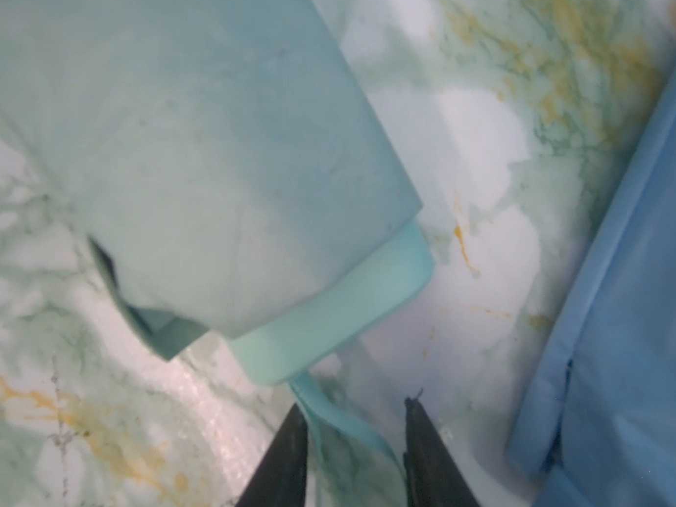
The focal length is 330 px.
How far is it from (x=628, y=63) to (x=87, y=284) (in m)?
0.181

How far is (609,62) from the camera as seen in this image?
0.329 ft

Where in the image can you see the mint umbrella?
(374, 297)

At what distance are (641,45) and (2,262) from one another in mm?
208

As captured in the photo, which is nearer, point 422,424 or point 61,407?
point 422,424

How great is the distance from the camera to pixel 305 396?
0.332ft

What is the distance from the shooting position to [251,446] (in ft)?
0.347

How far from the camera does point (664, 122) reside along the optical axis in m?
0.090

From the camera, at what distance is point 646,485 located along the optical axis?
0.237 ft

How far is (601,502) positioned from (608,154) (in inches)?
3.61

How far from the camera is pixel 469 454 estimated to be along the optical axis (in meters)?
0.108

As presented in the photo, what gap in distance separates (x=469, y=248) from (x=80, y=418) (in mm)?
128

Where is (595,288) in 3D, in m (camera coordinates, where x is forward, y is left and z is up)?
(0.093, -0.074, -0.009)

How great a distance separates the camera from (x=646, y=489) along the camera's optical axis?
0.072 metres

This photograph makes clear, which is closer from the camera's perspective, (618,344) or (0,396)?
(618,344)

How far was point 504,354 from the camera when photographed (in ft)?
0.347

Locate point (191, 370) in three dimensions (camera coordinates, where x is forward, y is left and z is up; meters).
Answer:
(0.104, 0.044, -0.033)

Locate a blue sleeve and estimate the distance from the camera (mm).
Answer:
[672,301], 77 mm
